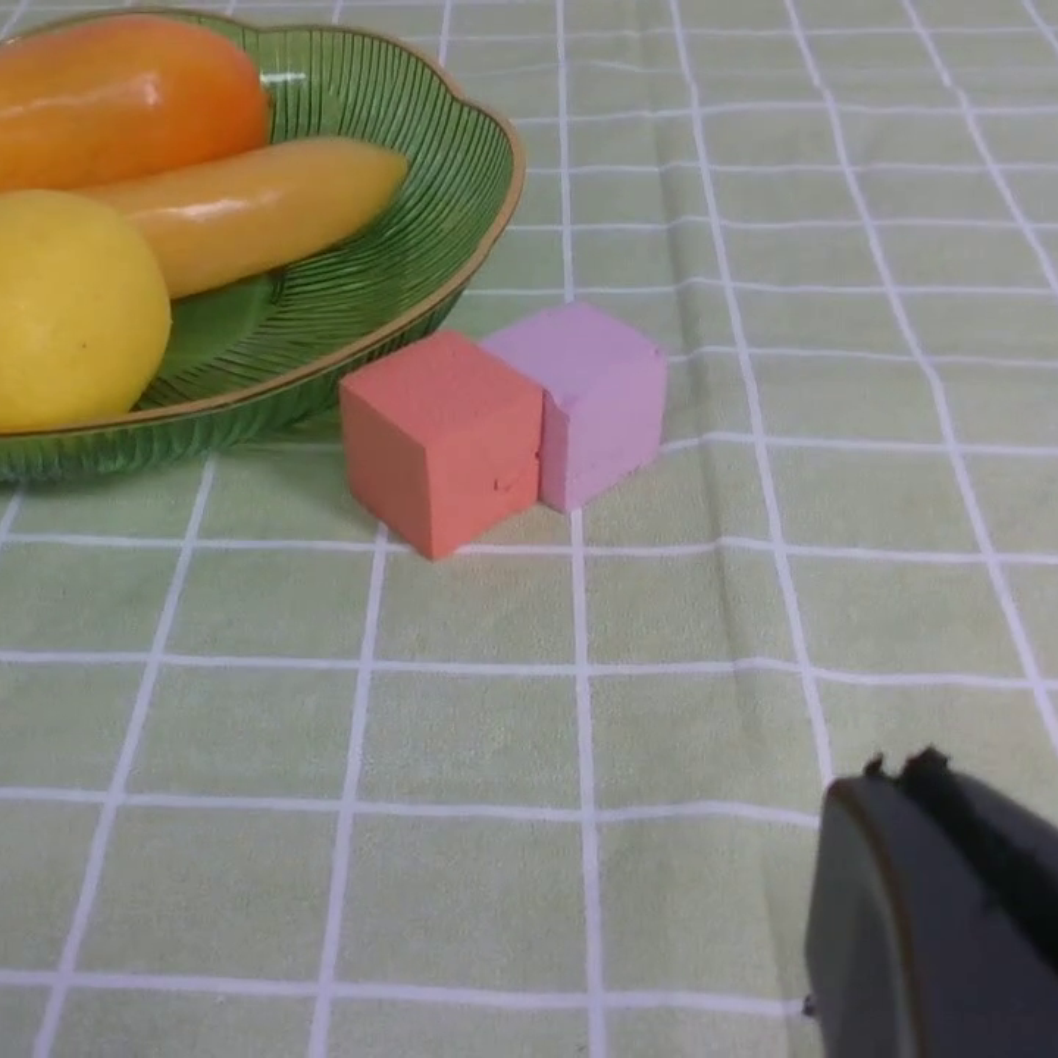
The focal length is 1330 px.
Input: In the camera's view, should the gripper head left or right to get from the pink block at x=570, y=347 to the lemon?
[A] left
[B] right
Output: [A]
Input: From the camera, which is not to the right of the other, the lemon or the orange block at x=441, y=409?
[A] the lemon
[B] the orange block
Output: [A]
